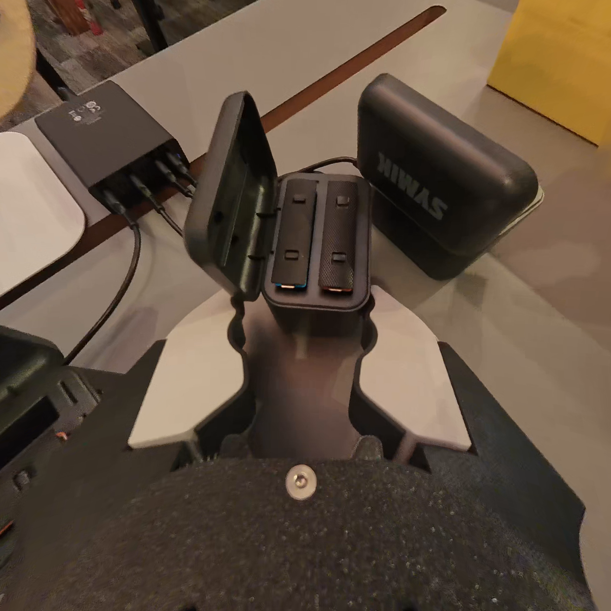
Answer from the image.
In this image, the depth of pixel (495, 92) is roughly 222 mm.
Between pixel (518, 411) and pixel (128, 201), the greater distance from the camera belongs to pixel (128, 201).
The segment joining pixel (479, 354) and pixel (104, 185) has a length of 261 mm.
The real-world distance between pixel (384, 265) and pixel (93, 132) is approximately 231 mm.
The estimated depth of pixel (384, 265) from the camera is 169 mm.
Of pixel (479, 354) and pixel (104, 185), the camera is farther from pixel (104, 185).
